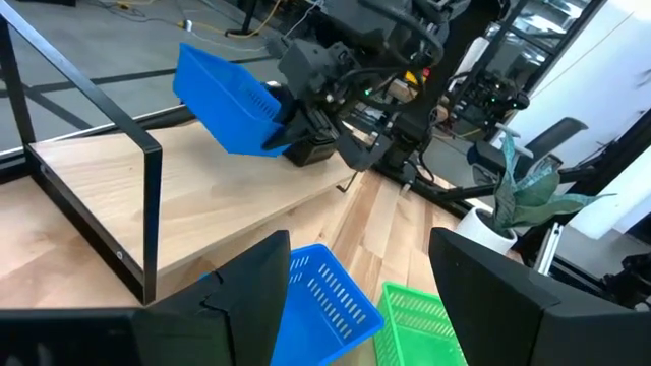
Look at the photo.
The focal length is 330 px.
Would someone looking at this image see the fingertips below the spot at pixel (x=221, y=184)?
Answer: yes
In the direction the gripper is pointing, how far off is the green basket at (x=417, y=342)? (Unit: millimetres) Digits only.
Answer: 222
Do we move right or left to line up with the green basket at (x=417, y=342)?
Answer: right
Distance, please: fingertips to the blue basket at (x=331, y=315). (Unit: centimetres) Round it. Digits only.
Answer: 28
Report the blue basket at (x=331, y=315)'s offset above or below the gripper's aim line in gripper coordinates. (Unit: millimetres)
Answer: down 205
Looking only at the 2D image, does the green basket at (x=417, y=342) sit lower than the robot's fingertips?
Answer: yes
